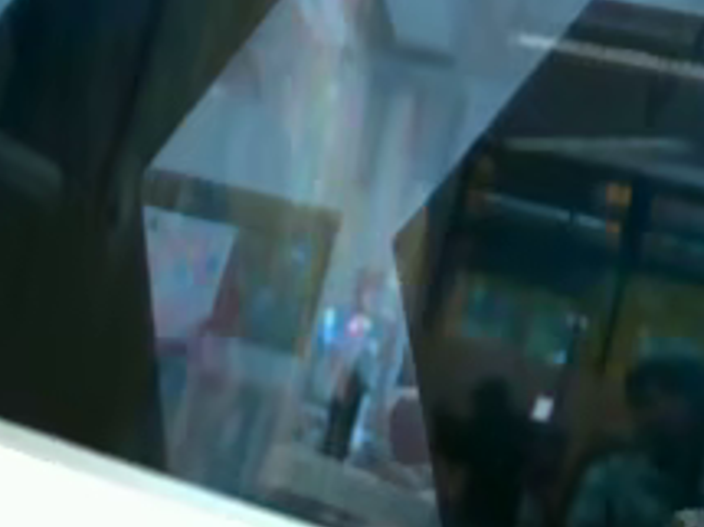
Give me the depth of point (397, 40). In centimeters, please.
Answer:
About 82.1 centimeters.
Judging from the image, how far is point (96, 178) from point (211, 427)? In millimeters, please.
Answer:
About 220 millimeters.
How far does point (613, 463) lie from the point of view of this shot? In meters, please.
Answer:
About 0.772 meters.
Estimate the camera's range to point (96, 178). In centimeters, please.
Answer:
About 84.6 centimeters.
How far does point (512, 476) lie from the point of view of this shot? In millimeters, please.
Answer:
About 781 millimeters.
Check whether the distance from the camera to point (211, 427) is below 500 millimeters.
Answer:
No.
